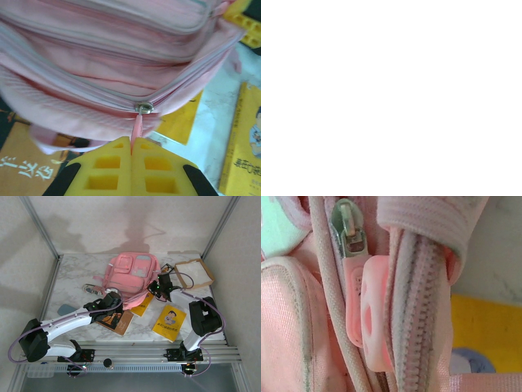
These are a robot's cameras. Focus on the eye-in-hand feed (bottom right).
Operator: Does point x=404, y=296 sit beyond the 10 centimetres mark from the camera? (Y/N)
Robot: N
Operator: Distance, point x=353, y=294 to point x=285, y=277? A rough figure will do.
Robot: 6 centimetres
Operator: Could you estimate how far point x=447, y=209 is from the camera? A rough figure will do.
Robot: 6 centimetres
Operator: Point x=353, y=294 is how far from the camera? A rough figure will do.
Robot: 11 centimetres
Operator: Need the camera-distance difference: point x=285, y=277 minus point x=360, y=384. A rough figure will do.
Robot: 3 centimetres
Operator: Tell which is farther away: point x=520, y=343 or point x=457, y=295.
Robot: point x=457, y=295
